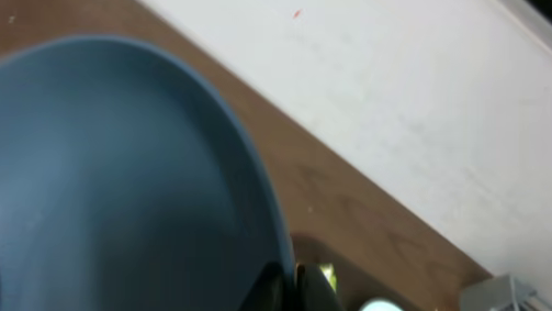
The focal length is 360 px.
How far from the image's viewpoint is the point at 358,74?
587mm

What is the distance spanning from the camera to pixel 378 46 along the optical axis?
0.551 metres

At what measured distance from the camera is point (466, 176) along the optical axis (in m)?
0.620

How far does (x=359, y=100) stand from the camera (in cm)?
61.3

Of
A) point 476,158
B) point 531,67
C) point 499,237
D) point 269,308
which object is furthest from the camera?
point 499,237

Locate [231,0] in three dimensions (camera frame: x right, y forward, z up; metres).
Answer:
(-0.075, 0.595, 0.258)

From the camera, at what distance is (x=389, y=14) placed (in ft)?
1.703

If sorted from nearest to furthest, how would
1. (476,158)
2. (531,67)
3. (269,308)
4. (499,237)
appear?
(269,308) → (531,67) → (476,158) → (499,237)

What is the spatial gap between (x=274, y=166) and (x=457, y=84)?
314 millimetres

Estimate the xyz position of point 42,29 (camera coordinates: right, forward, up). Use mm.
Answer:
(-327, 509, 177)

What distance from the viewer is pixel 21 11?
1.669 ft

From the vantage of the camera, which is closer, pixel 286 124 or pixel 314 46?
pixel 314 46

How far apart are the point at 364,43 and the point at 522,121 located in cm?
27.4

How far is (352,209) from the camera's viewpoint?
0.621m

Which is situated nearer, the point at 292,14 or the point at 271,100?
the point at 292,14

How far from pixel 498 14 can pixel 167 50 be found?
1.684 ft

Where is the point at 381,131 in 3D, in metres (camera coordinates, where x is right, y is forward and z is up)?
(0.189, 0.631, 0.043)

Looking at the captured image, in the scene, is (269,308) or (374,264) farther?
(374,264)

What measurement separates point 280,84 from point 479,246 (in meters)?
0.510

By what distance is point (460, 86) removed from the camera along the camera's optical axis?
53.9cm

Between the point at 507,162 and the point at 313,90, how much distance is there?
350mm

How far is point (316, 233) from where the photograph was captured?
0.543 metres

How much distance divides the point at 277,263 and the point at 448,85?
1.791 ft
